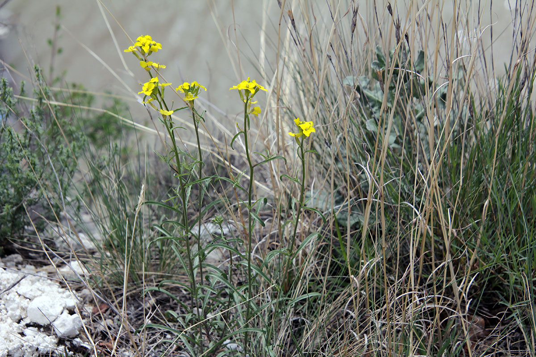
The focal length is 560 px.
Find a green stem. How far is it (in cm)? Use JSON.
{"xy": [250, 222], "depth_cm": 56.1}
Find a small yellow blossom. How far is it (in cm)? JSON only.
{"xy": [144, 45], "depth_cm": 54.7}
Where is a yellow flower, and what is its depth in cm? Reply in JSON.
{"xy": [249, 86], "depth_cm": 52.8}
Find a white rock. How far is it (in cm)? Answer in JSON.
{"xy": [45, 309], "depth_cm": 69.2}
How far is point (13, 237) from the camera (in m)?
0.822
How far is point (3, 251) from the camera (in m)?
0.835
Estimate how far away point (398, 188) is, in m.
0.753
